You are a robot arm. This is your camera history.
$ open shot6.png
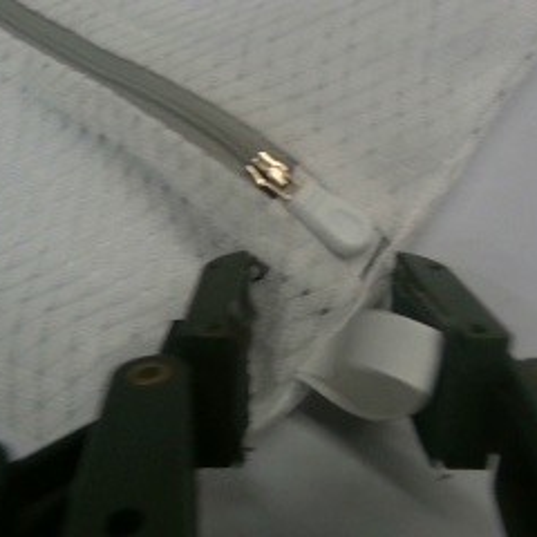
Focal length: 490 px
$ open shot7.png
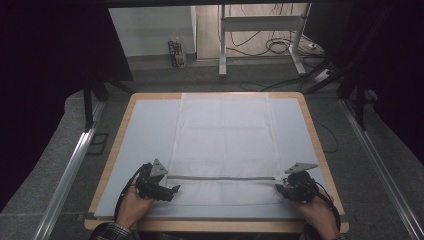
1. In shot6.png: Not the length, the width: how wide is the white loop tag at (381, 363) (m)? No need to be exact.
0.02 m
